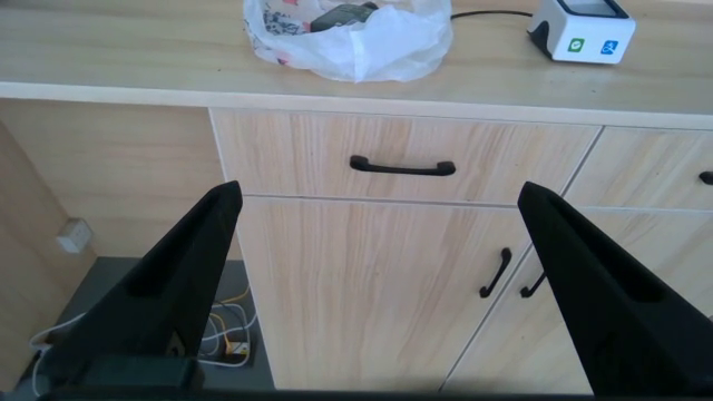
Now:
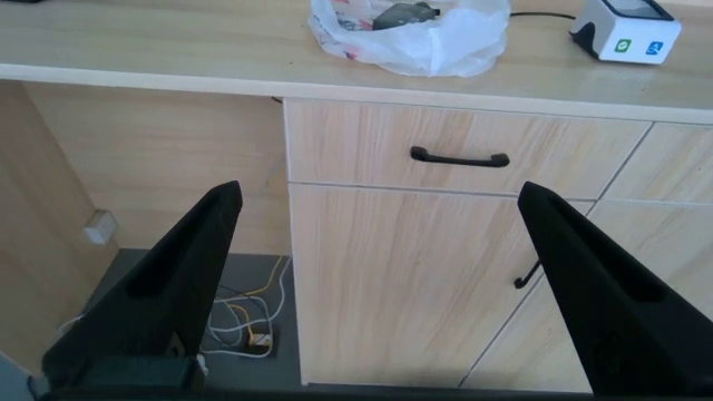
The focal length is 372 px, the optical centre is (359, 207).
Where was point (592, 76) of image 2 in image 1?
[544, 77]
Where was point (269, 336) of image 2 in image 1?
[246, 345]
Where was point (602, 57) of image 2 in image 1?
[555, 57]
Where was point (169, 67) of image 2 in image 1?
[86, 77]
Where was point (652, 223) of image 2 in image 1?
[615, 229]
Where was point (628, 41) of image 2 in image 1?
[582, 40]
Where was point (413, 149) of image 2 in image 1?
[353, 159]
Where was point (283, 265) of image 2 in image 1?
hidden
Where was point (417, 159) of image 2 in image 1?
[357, 169]
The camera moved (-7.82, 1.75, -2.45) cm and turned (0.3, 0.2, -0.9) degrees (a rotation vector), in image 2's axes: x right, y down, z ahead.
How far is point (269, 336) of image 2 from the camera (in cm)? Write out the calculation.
In image 1: (246, 345)
Lens distortion: small
Corrected for the turn = (246, 345) rotated by (-0.3, -0.2, 0.9) degrees = (242, 346)
Disparity in x = 242 - 269 = -27 px
Pixels from centre = 242 - 359 = -117 px
Depth = (focal length * move right - pixels from centre * move ahead) / disparity = (372 * (-7.82) - (-117) * (-2.45)) / (-27) = (-2909.04 - 286.65) / (-27) = -3195.69 / (-27) = 118.4 cm
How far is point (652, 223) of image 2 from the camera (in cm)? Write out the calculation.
In image 1: (615, 229)
Lens distortion: small
Corrected for the turn = (615, 229) rotated by (-0.3, -0.2, 0.9) degrees = (613, 235)
Disparity in x = 613 - 652 = -39 px
Pixels from centre = 613 - 359 = 254 px
Depth = (focal length * move right - pixels from centre * move ahead) / disparity = (372 * (-7.82) - 254 * (-2.45)) / (-39) = (-2909.04 - (-622.3)) / (-39) = -2286.74 / (-39) = 58.6 cm
